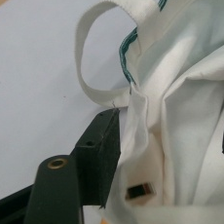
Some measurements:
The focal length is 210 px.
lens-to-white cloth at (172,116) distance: 17.1 cm
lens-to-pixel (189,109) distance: 17.5 cm
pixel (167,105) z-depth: 16.1 cm
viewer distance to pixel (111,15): 29.0 cm
